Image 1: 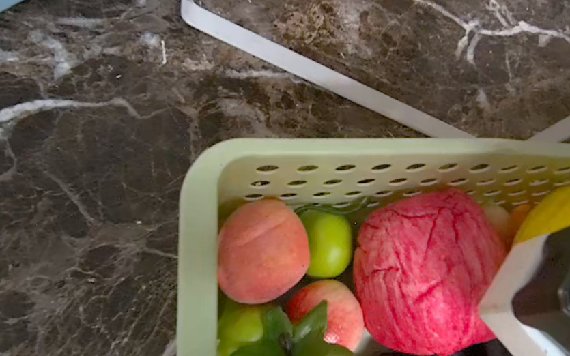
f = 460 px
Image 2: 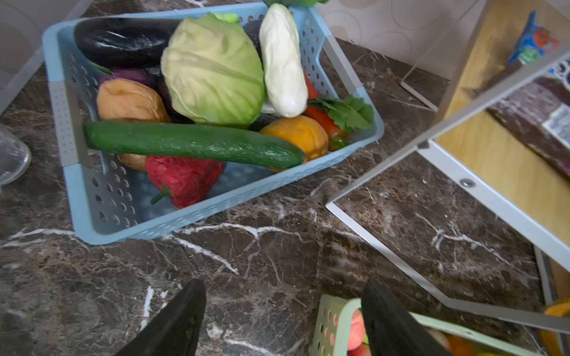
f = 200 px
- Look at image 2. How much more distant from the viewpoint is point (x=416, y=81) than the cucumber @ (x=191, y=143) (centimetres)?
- ~22.3 cm
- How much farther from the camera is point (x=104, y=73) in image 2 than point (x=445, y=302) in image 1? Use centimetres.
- 3.8 cm
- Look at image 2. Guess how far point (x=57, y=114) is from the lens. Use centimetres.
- ~16.3 cm
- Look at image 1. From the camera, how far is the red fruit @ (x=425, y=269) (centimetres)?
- ~17.3 cm
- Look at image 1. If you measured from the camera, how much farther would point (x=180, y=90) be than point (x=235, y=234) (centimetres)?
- ~5.8 cm
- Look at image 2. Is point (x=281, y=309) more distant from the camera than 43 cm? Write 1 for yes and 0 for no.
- 0
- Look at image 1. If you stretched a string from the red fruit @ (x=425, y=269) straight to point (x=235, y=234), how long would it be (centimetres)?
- ~7.5 cm
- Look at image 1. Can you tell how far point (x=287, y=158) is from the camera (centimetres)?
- ~15.5 cm
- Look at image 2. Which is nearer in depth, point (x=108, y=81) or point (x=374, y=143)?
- Point (x=108, y=81)
